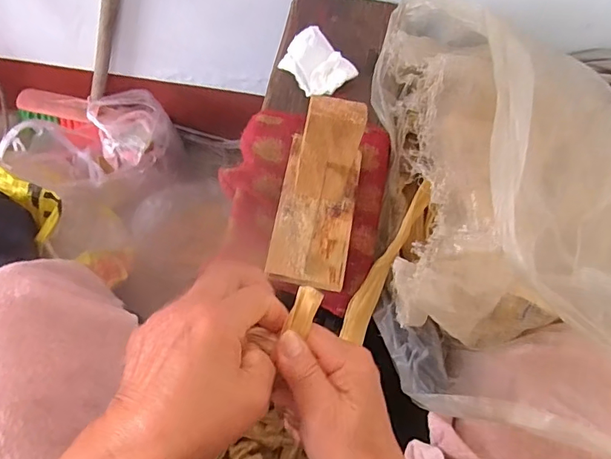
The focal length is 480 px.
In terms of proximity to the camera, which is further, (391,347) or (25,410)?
(391,347)

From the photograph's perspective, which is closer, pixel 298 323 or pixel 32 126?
pixel 298 323

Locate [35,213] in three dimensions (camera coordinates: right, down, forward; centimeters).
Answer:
(-44.8, -2.7, 79.5)

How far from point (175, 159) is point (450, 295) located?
559mm

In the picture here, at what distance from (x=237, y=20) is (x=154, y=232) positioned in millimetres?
371

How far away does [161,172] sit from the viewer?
2.642ft

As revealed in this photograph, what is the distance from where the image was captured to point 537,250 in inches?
14.98

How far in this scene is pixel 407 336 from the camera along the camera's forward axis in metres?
0.48

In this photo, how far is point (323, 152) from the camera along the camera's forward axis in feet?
1.29

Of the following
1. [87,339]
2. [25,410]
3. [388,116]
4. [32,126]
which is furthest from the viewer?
[32,126]

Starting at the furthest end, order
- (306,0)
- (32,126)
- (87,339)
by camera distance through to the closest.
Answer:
1. (32,126)
2. (306,0)
3. (87,339)

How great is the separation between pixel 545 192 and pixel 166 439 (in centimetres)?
35.6

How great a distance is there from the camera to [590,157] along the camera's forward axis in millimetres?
427

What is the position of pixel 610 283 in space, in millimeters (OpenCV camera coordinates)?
(229, 40, 360)

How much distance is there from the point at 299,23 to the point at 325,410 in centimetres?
44.8

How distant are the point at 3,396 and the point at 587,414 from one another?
0.45 metres

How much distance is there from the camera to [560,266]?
1.213 feet

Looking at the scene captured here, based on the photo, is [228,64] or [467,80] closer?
[467,80]

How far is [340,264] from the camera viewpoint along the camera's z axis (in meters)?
0.44

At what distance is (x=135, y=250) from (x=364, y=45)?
0.51 meters

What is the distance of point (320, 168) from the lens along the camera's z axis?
1.344 ft

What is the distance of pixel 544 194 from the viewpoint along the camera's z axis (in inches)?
16.24

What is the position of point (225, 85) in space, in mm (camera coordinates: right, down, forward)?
(-133, -239, 799)
